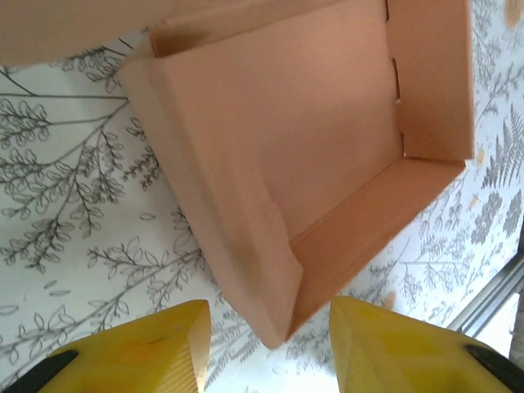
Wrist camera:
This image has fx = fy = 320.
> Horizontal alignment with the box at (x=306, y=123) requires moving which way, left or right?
right
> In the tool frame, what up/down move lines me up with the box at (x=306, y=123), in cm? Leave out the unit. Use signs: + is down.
-3.6
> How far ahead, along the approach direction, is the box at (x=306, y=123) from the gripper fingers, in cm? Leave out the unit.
8.6
